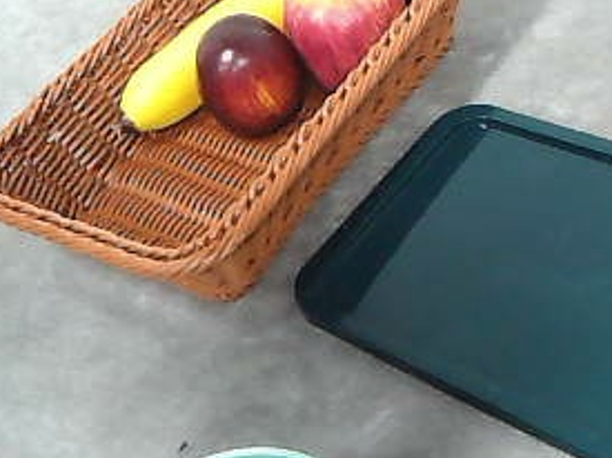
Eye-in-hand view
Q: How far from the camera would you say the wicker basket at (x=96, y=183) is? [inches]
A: about 23.9 in
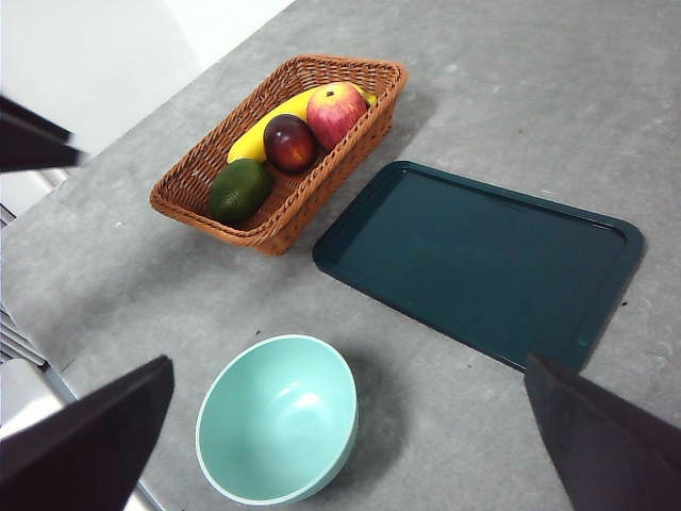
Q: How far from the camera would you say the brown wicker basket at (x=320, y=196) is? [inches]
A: about 20.1 in
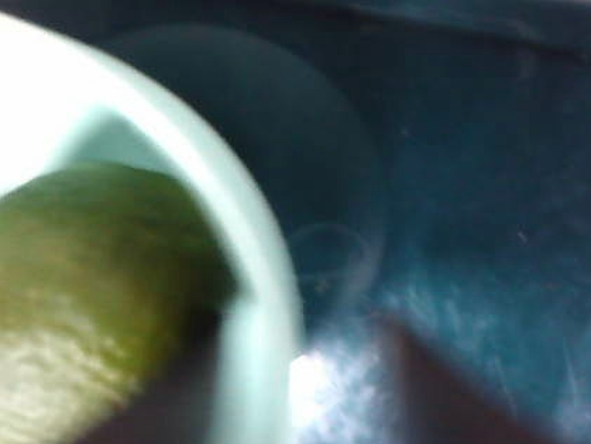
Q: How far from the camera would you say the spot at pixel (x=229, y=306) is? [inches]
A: about 4.7 in
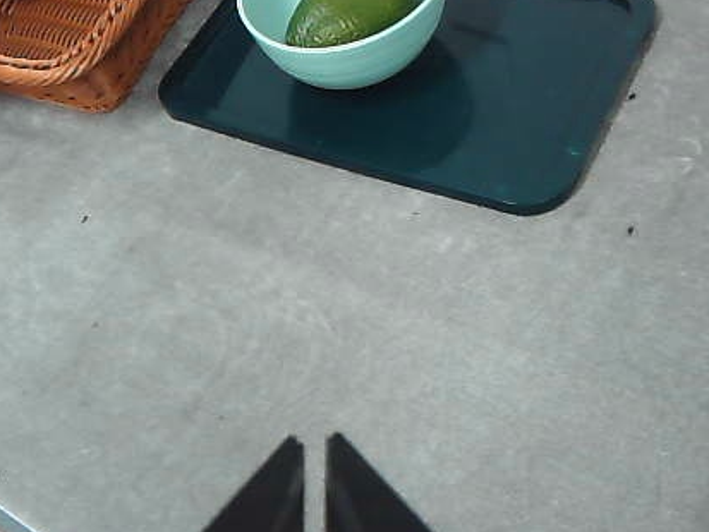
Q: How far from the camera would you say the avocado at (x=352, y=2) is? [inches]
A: about 16.7 in
